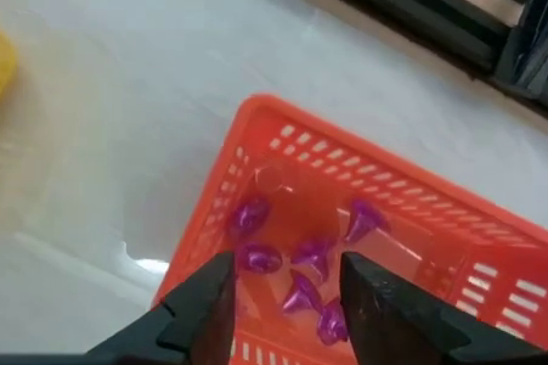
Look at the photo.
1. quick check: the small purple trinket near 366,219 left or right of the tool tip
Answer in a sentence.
Aligning the TCP with the small purple trinket near 366,219 requires a shift to the right.
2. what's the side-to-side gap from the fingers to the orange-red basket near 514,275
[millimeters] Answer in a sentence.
The lateral shift required before the jaws line up with the orange-red basket near 514,275 is 105mm right.
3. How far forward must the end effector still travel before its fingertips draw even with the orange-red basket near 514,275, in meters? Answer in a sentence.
Looking down the gripper's axis, the fingertips are behind the orange-red basket near 514,275 by 0.061m.
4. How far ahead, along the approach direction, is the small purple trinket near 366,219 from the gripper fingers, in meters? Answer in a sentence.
Along the tool axis, the small purple trinket near 366,219 sits beyond the tool tip by 0.086m.
